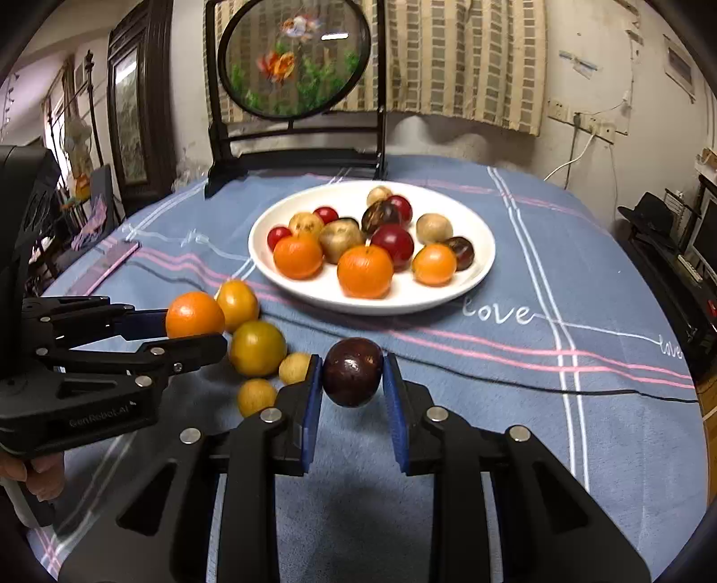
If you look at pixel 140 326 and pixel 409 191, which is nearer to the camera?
pixel 140 326

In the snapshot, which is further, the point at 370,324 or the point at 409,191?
the point at 409,191

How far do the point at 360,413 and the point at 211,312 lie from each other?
108mm

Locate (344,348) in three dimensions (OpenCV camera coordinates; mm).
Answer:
(-4, 24, 115)

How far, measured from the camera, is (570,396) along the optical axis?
5.66 inches

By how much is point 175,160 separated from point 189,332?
167.9 centimetres

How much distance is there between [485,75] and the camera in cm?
59.8

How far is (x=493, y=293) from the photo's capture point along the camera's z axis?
0.761 ft

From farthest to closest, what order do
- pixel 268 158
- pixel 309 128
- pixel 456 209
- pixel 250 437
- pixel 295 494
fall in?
pixel 268 158 → pixel 309 128 → pixel 456 209 → pixel 295 494 → pixel 250 437

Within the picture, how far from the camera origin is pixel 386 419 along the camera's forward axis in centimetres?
15.5

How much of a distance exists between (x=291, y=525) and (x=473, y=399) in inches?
5.30

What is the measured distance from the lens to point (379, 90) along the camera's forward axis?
0.368m

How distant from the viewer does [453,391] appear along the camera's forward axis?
0.540 ft

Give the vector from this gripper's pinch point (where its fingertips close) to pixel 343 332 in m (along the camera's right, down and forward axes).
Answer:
(-0.010, -0.007, 0.080)

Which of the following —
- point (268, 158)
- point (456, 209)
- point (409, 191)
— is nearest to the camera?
point (456, 209)

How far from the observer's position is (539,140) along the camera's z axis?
0.766 metres

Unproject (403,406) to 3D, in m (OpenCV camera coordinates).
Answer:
(0.015, 0.036, 0.081)

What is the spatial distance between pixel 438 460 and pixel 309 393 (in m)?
0.048

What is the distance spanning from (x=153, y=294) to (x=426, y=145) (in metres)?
1.055

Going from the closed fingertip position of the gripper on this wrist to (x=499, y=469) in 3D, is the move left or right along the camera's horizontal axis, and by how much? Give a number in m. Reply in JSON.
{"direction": "right", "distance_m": 0.040}

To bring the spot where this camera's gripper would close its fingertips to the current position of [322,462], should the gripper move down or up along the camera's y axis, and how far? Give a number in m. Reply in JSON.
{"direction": "down", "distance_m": 0.060}

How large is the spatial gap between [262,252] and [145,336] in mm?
142

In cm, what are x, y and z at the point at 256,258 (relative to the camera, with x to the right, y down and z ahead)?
(-8.6, -3.0, 22.9)

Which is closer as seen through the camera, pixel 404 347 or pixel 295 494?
pixel 295 494

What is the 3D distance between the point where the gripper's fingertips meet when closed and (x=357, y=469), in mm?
62

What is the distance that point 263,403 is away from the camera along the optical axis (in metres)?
0.145

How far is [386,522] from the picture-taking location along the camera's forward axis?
0.106m
